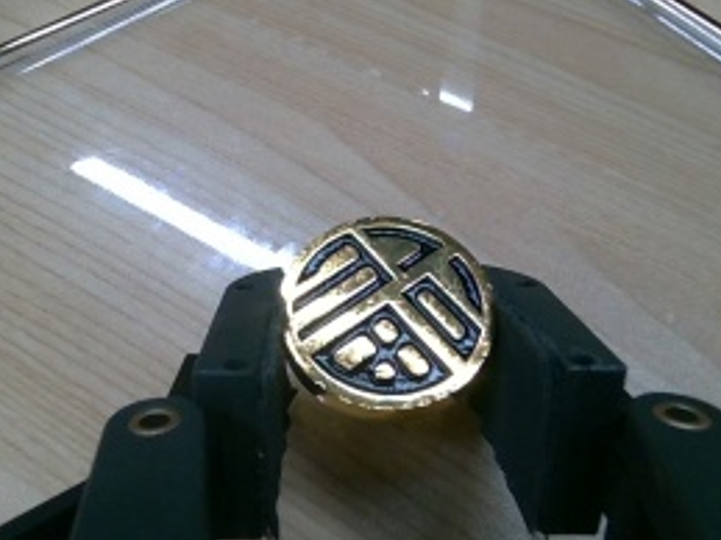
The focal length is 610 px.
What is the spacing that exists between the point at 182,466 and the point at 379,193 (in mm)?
89

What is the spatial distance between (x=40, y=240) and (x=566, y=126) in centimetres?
12.4

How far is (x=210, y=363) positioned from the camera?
0.072m

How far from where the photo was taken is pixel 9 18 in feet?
0.529

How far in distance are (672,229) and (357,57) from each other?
86 millimetres

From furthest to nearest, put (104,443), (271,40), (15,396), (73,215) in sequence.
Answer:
1. (271,40)
2. (73,215)
3. (15,396)
4. (104,443)

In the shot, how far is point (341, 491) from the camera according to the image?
10.6 centimetres

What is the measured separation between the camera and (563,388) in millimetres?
71

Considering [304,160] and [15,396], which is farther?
[304,160]

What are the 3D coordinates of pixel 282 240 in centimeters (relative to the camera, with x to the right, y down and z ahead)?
(-1.7, -0.6, 13.0)

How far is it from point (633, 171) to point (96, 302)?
0.122m

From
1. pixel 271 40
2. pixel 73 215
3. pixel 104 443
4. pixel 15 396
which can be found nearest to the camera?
pixel 104 443

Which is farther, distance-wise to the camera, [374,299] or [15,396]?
[15,396]

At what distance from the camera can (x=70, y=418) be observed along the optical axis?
0.358 feet

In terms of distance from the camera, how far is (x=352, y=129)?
14.6cm

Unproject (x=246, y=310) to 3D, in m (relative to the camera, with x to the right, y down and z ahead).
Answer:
(-0.016, 0.006, 0.086)

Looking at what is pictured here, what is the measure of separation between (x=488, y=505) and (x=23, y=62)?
15.3 cm

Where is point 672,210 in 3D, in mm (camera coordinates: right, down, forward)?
(69, -13, 138)

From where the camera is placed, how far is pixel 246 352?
7.4cm

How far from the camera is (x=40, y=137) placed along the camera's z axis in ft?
0.463

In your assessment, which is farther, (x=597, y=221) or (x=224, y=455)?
(x=597, y=221)

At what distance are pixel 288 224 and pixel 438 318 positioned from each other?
0.179 ft

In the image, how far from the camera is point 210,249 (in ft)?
0.420
